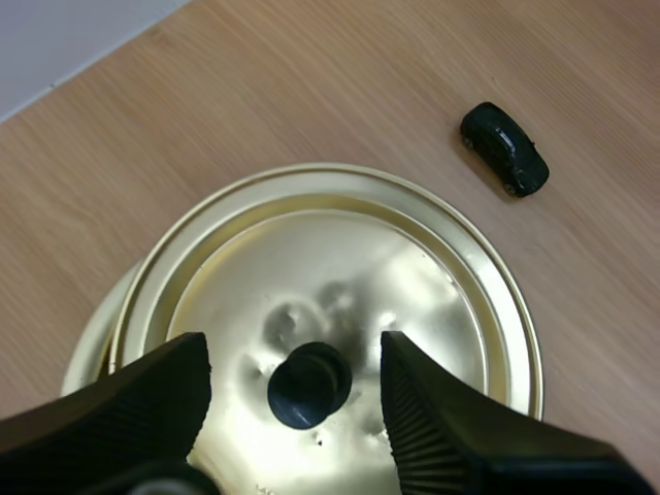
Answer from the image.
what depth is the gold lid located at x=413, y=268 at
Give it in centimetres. 15.4
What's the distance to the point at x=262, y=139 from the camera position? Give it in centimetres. 26.2
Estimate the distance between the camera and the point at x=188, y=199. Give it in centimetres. 24.9
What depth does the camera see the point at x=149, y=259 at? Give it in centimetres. 16.6
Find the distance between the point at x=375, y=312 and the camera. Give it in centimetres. 15.4
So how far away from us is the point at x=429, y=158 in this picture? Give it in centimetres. 27.0
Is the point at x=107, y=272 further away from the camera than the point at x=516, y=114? no
